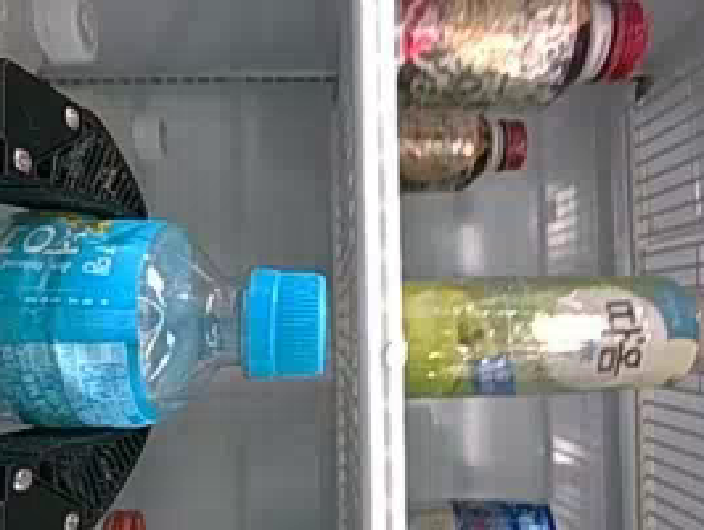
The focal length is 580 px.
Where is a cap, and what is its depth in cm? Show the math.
Location: (284, 324)
Edges: (242, 323), (326, 323)
Size in pixels = 326 - 242 = 84 px
Physical size ~ 2.4 cm
Distance from the camera = focal length * physical size / size in pixels = 580 * 2.4 / 84 = 16.6 cm
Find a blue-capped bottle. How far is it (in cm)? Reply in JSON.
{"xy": [14, 319], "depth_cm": 14.3}
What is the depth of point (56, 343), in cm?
14.3
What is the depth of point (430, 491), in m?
0.545
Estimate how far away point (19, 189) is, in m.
0.140
